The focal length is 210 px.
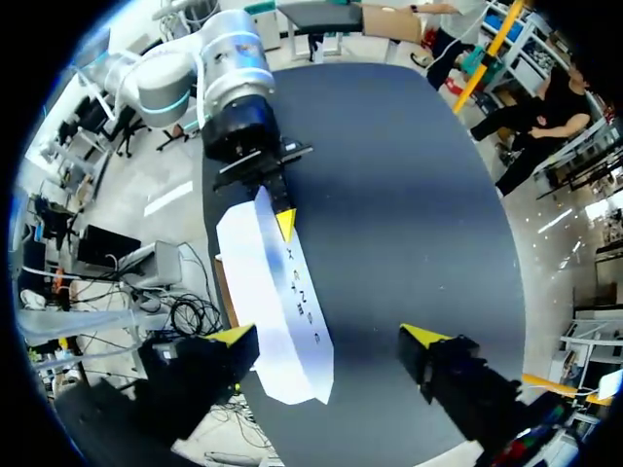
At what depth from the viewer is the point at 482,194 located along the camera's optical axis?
0.378 meters

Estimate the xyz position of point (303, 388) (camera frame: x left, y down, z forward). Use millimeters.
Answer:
(19, 121, 147)

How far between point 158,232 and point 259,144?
150.6 centimetres

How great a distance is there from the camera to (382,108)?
41.3 centimetres

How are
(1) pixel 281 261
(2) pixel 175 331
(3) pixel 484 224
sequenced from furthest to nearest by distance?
(2) pixel 175 331, (3) pixel 484 224, (1) pixel 281 261

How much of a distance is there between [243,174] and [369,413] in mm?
454

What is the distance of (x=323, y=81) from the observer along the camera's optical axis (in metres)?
0.431

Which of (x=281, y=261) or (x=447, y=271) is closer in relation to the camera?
(x=281, y=261)

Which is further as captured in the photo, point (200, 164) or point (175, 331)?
point (200, 164)

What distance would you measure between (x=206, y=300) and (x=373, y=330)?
98.2cm

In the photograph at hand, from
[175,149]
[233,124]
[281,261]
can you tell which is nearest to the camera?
[233,124]

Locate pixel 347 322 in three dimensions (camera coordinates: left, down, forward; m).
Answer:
(-0.036, 0.123, 0.330)

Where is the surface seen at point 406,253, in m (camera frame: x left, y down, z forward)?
(-0.147, 0.007, 0.351)

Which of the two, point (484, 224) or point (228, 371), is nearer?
point (228, 371)

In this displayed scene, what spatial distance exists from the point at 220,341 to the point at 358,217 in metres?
0.317

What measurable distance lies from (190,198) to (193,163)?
0.320 meters

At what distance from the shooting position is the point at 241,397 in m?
0.949

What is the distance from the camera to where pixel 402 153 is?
38.8 cm

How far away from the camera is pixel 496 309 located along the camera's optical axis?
33.1 cm

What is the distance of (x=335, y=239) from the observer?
35.4cm

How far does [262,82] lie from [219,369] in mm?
290

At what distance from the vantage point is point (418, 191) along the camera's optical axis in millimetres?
372

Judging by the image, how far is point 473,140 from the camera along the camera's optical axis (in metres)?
1.302
